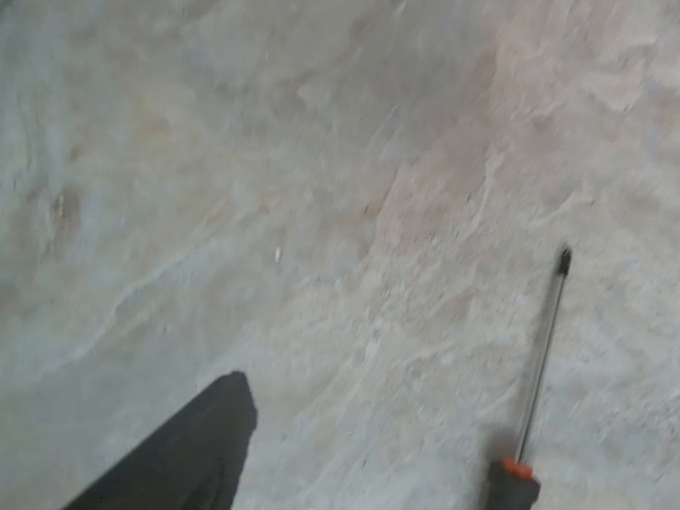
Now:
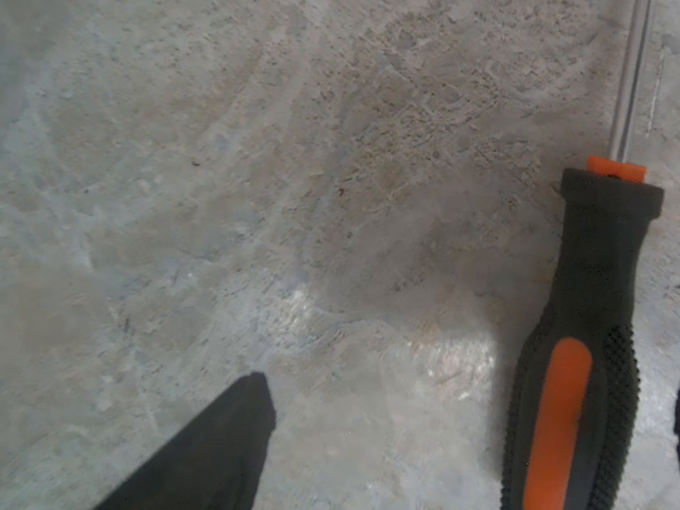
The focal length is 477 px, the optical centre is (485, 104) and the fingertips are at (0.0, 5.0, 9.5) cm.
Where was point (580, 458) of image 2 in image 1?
out of view
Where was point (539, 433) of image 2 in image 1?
out of view
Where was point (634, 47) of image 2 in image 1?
[533, 392]
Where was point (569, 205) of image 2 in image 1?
[491, 486]
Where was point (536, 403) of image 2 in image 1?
out of view
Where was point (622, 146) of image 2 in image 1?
[521, 452]
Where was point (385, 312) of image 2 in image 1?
out of view
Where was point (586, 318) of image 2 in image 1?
out of view
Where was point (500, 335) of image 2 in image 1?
out of view
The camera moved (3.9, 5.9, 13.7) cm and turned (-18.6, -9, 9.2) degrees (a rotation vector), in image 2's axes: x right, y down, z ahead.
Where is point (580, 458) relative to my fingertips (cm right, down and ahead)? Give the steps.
Match in image 1: out of view, so can't triangulate
Estimated depth ≈ 11.2 cm
Right of the camera ≈ 2.2 cm
Down from the camera ≈ 7.8 cm
From the fingertips = (right, down, depth) - fingertips = (2.2, 7.8, 11.2) - (0.0, 5.0, 9.5) = (2.2, 2.8, 1.7) cm
Would the fingertips close on that exact spot? no
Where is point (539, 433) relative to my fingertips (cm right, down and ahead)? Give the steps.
Match in image 1: out of view, so can't triangulate
Estimated depth ≈ 11.3 cm
Right of the camera ≈ 1.3 cm
Down from the camera ≈ 7.3 cm
From the fingertips = (right, down, depth) - fingertips = (1.3, 7.3, 11.3) - (0.0, 5.0, 9.5) = (1.3, 2.3, 1.8) cm
Would the fingertips close on that exact spot? no
